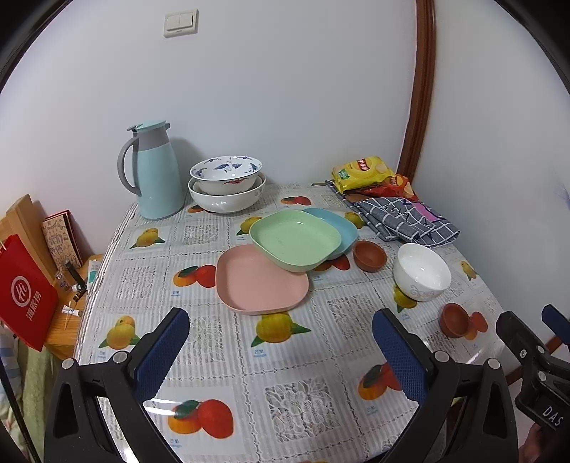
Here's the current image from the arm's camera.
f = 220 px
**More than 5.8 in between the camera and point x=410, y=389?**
nope

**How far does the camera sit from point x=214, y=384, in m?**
0.229 m

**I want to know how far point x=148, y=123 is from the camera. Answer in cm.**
36.9 cm

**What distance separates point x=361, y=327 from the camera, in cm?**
30.7 cm

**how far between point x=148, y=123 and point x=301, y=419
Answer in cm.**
60.9 cm

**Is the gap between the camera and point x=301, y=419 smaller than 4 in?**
nope

